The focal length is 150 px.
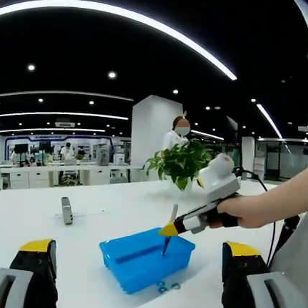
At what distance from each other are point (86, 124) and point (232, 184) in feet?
18.658

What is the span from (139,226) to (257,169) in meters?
6.508

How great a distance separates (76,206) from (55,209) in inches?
4.04

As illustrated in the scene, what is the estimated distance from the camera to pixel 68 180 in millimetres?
4482

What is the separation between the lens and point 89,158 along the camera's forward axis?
17.025 feet

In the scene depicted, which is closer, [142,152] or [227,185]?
[227,185]

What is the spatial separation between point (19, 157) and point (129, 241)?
565.3cm

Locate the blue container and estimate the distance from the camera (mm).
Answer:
[145,256], 284 mm

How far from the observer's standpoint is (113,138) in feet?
18.029

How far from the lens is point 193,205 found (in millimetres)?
683

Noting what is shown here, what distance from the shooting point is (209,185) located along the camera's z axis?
0.816ft

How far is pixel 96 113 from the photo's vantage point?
4.754m

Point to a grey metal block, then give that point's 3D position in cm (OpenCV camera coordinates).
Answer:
(66,213), at (-28.3, 18.9, 40.1)

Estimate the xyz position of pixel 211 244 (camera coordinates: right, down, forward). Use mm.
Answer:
(165, 242, 339)

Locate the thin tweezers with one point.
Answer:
(165, 236)

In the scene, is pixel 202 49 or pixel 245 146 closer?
pixel 202 49

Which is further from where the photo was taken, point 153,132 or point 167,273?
point 153,132

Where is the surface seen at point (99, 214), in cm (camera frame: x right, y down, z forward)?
(-21.3, 23.5, 52.9)

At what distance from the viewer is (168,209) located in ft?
2.080

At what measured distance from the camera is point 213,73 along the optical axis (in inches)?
98.71
